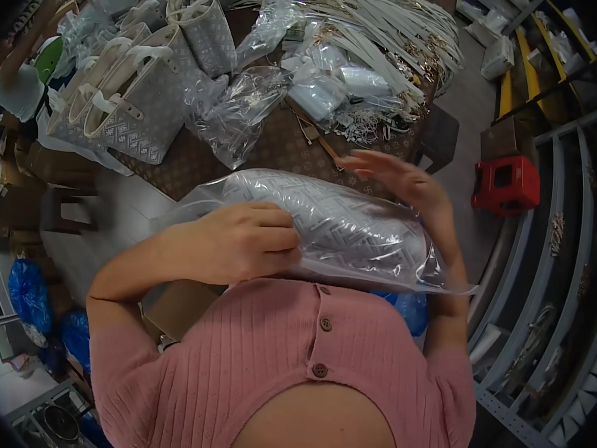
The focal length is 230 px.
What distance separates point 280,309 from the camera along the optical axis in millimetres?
197

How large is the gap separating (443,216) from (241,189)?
0.276 meters

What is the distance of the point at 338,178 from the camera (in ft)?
1.895

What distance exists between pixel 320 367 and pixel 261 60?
785 millimetres

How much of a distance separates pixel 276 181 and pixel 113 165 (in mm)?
1510

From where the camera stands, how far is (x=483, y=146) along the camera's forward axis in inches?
47.42

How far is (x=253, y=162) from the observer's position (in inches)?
22.56

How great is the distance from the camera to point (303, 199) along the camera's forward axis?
268 mm

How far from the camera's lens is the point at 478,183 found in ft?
4.132

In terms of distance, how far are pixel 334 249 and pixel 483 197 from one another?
1573 millimetres

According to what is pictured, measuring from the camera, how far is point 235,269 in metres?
0.167

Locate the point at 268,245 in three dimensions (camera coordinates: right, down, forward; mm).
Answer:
(-23, 16, 175)

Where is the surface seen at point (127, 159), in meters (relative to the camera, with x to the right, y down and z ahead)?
(-0.558, -0.212, 0.571)

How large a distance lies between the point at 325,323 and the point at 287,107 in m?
0.571

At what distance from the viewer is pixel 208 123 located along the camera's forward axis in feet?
1.838

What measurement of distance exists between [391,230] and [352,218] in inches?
2.01

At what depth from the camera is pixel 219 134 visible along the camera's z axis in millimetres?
540

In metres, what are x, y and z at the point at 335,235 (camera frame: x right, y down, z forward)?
(0.041, 0.013, 0.254)
